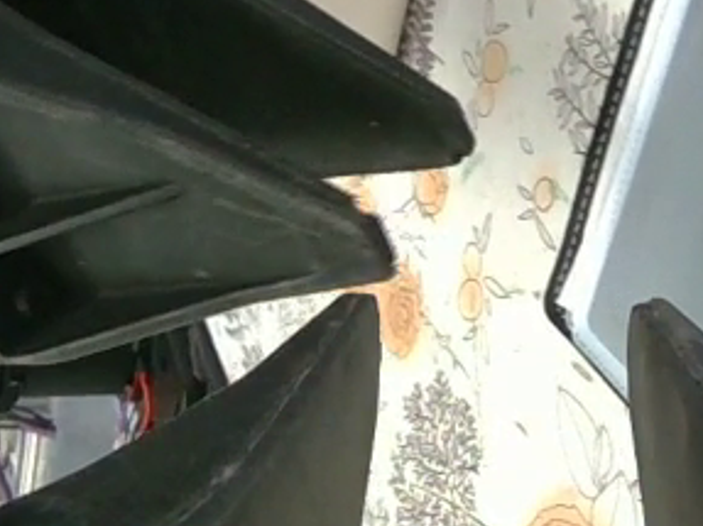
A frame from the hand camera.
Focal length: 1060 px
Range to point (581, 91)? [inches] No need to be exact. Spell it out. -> Nine inches
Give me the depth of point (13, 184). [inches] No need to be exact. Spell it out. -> Eight inches
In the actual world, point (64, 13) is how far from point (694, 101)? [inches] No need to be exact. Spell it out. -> Five inches
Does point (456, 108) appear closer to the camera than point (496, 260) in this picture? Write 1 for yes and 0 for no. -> 1
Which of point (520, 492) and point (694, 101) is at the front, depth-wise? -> Point (694, 101)
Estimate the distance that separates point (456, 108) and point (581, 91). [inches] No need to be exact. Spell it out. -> Two inches
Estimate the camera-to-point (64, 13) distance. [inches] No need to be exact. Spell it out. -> Eight inches
